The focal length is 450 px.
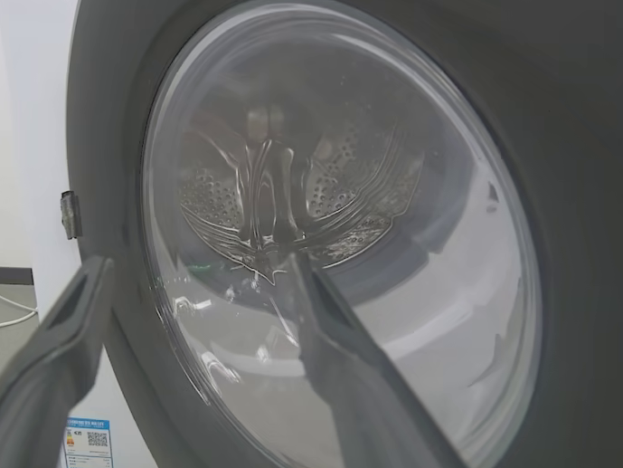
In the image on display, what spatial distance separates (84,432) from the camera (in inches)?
21.55

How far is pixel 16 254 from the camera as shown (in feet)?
3.321

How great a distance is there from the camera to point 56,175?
1.318 feet

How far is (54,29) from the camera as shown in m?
0.360

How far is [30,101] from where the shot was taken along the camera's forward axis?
377 millimetres

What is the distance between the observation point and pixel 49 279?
44.7 centimetres
